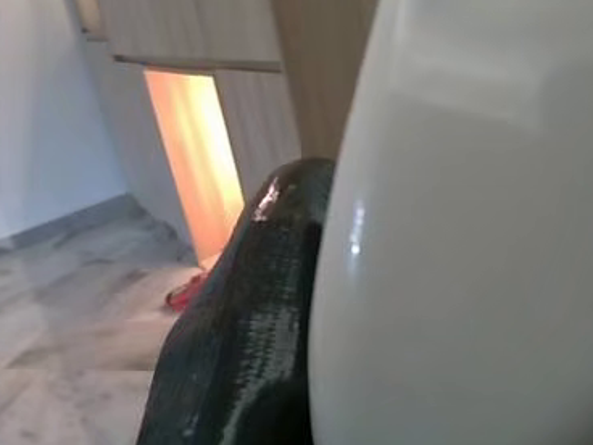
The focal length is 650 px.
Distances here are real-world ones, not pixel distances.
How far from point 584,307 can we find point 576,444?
0.053ft

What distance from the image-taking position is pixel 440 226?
6.9 cm

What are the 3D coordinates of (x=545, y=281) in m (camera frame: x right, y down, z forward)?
(0.025, 0.006, 0.066)

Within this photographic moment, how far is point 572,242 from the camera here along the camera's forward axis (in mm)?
64

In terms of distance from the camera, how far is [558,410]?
6.9 centimetres

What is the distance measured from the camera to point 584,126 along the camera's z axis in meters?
0.061

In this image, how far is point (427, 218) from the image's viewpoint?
70mm

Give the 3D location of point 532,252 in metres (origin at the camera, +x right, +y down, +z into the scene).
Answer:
(0.024, 0.003, 0.066)

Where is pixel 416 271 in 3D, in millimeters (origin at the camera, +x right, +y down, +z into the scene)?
(13, 5, 71)

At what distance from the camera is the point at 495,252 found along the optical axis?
67mm

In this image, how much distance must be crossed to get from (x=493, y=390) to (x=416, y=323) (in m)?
0.011

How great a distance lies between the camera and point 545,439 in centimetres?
7.0

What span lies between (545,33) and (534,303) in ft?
0.088

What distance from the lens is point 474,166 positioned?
0.066 metres

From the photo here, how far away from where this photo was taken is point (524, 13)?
5.9 cm
